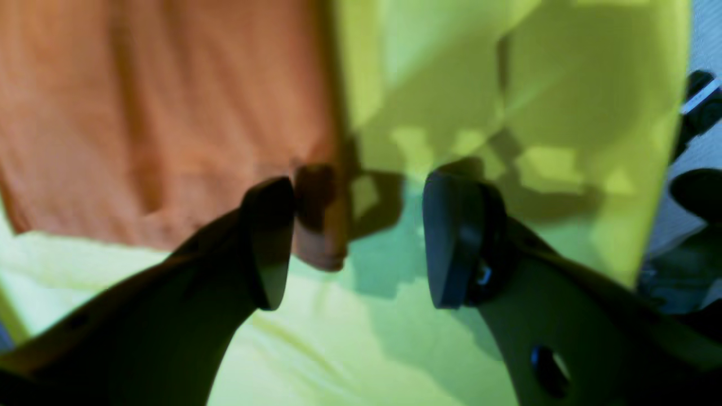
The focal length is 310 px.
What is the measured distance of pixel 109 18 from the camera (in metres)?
0.14

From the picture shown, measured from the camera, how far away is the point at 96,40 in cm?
14.1

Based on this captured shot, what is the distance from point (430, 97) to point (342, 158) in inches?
1.69

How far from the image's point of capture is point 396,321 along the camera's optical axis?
155 millimetres

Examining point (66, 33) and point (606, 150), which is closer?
point (606, 150)

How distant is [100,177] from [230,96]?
0.11 metres

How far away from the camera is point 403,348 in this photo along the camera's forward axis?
0.16m

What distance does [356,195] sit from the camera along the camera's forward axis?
13.6 cm

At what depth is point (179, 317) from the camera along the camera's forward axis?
6.7 centimetres

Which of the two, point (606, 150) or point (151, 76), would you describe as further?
point (151, 76)

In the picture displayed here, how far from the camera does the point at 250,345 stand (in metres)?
0.20

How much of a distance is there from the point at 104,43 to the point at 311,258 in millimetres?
140

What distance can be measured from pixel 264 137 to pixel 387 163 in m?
0.06

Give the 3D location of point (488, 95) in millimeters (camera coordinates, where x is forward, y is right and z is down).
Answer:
(106, 42, -38)

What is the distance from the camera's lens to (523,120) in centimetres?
10.6

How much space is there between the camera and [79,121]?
16.5 cm

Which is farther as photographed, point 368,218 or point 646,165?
point 368,218

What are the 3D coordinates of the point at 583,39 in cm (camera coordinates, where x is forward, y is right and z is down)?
(9.1, 6.5, -5.0)

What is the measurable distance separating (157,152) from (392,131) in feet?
0.40

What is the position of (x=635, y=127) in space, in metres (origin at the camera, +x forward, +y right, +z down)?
(0.097, 0.086, -0.025)

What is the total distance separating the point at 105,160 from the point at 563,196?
225 mm
